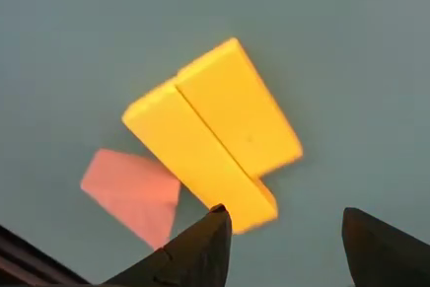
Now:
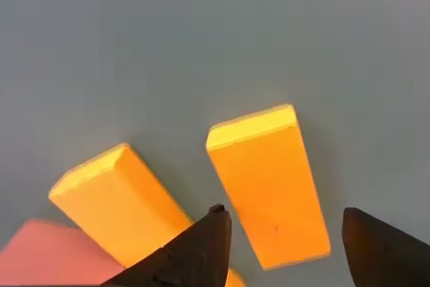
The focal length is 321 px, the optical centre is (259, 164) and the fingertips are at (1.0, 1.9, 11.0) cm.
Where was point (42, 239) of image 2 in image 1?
[114, 163]
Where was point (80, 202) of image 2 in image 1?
[148, 124]
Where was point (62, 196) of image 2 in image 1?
[134, 119]
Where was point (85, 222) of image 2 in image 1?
[151, 143]
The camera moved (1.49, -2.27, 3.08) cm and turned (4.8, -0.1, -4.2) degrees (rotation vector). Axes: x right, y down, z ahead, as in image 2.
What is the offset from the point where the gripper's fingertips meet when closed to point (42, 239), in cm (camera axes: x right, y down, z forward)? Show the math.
Match in image 1: (114, 163)
Lens distortion: small
With the camera's turn undone = (114, 163) rotated by (-4.8, 0.1, 4.2) degrees = (114, 179)
Parallax in x = 114 - 42 = 72 px
Pixels from centre = 114 - 259 = -145 px
Depth = (focal length * move right - pixels from centre * move ahead) / parallax = (321 * 1.49 - (-145) * 3.08) / 72 = (478.29 - (-446.6)) / 72 = 924.89 / 72 = 12.8 cm
Right of the camera = (x - centre x) * depth / focal length = (42 - 259) * 12.8 / 321 = -8.7 cm
Down from the camera = (y - centre y) * depth / focal length = (239 - 164) * 12.8 / 321 = 3.0 cm
Offset = (right, down, depth) - fingertips = (-8.7, 3.0, 12.8) - (1.0, 1.9, 11.0) = (-9.7, 1.1, 1.8) cm
Between the fingers? no
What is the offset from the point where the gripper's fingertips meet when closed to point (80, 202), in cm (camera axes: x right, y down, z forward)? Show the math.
Match in image 1: (148, 124)
Lens distortion: small
With the camera's turn undone = (148, 124) rotated by (-4.8, 0.1, 4.2) degrees = (152, 143)
Parallax in x = 152 - 80 = 72 px
Pixels from centre = 152 - 259 = -107 px
Depth = (focal length * move right - pixels from centre * move ahead) / parallax = (321 * 1.49 - (-107) * 3.08) / 72 = (478.29 - (-329.56)) / 72 = 807.85 / 72 = 11.2 cm
Right of the camera = (x - centre x) * depth / focal length = (80 - 259) * 11.2 / 321 = -6.2 cm
Down from the camera = (y - centre y) * depth / focal length = (202 - 164) * 11.2 / 321 = 1.3 cm
Offset = (right, down, depth) - fingertips = (-6.2, 1.3, 11.2) - (1.0, 1.9, 11.0) = (-7.2, -0.6, 0.2) cm
Between the fingers? no
